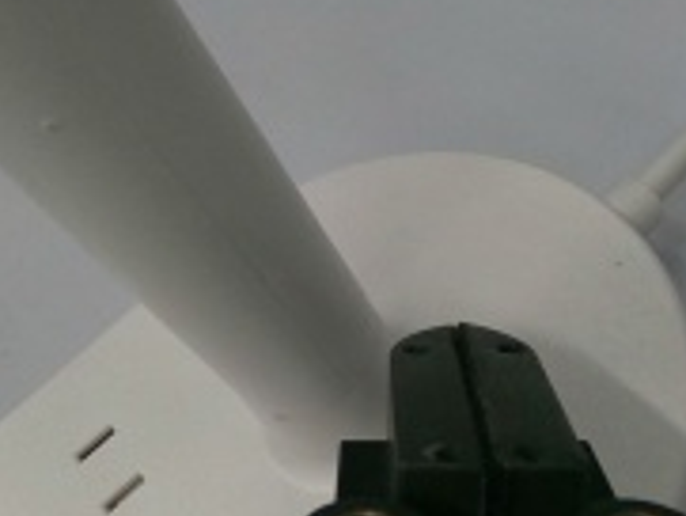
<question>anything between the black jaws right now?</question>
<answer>No, nothing visible</answer>
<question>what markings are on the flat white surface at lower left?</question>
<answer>It has two short, dark, parallel slots.</answer>
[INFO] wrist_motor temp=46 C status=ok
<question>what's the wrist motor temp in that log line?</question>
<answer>The wrist motor is at 46 C.</answer>
<question>What's the camera depth reading for the stem near (138,127)? Answer in a sentence.</question>
<answer>It's roughly 7.4 centimetres from the lens.</answer>
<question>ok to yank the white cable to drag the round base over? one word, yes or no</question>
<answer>No</answer>
